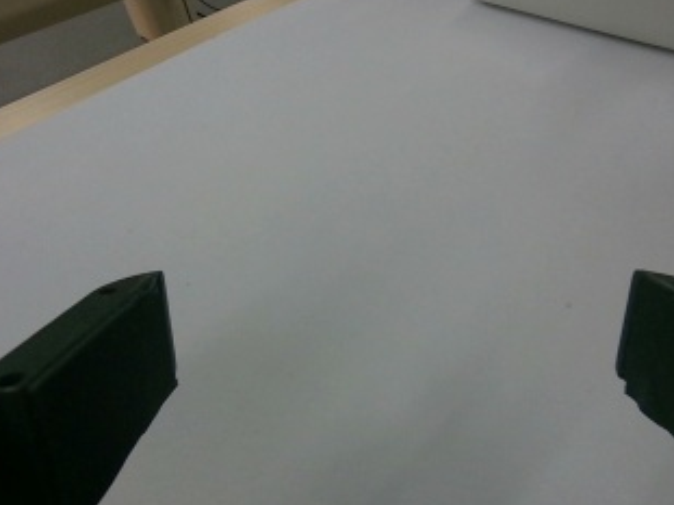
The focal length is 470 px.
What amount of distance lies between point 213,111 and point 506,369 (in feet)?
0.841

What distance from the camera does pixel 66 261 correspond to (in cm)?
24.9

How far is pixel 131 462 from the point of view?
17.6 cm

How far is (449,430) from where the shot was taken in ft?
0.564

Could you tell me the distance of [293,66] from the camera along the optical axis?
363 mm

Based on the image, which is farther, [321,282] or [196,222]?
[196,222]

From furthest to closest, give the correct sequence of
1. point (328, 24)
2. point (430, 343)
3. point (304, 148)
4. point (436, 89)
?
point (328, 24)
point (436, 89)
point (304, 148)
point (430, 343)

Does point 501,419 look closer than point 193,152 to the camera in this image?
Yes

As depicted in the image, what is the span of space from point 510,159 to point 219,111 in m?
0.197

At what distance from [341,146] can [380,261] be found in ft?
0.314

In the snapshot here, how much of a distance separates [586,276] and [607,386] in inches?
2.12

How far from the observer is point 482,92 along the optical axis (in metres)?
0.313

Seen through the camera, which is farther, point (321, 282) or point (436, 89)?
point (436, 89)

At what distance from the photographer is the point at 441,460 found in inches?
6.52

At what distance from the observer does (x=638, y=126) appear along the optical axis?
0.271 m

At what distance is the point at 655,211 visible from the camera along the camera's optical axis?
0.750 ft

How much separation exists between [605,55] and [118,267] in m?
0.347

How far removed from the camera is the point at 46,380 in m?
0.062

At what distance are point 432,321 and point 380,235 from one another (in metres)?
0.057

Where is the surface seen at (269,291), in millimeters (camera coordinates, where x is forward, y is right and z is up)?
(223, -31, -18)

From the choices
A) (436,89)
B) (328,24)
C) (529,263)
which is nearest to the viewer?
(529,263)

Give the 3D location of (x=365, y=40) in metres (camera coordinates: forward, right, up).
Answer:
(0.380, 0.023, 0.172)

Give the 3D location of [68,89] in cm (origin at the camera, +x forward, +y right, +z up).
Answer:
(41.4, -23.1, 14.0)
